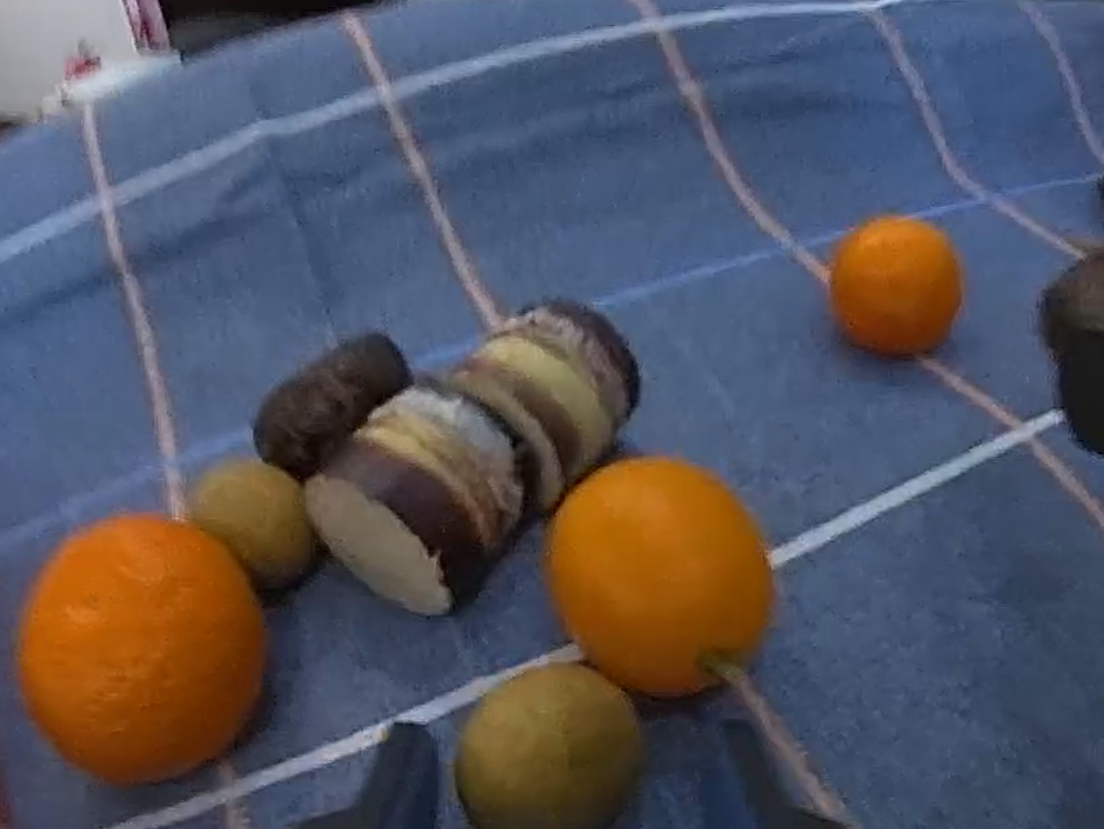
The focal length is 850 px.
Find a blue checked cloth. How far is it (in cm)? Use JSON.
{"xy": [1033, 658], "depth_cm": 13.7}
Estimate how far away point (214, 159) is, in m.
0.210
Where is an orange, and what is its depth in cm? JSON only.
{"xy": [145, 621], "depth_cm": 12.1}
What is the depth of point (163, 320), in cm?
20.6
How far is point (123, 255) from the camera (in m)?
0.204
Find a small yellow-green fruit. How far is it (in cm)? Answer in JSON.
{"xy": [550, 757], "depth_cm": 11.4}
